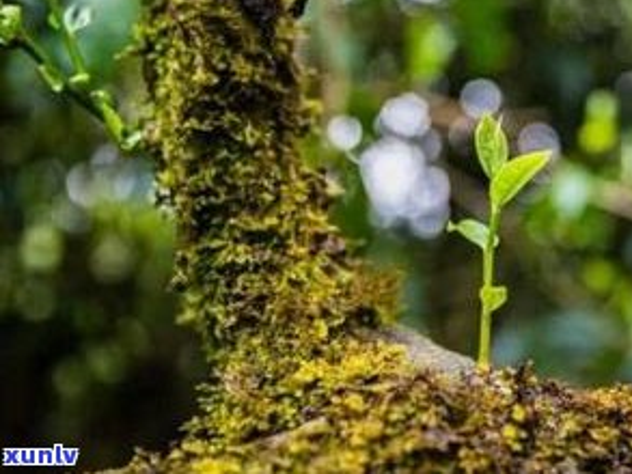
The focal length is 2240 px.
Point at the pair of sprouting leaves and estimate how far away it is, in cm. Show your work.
Position in the image: (499, 194)
Opposite edges: (484, 307), (499, 121)
Apparent size = sqrt((499 - 484)^2 + (307 - 121)^2) = 187 px
Real size ≈ 4.8 cm
Distance from the camera = focal length * real size / apparent size = 2240 * 4.8 / 187 = 57.5 cm
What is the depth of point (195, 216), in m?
0.595
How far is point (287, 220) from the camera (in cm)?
59.4
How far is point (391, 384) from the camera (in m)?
0.511
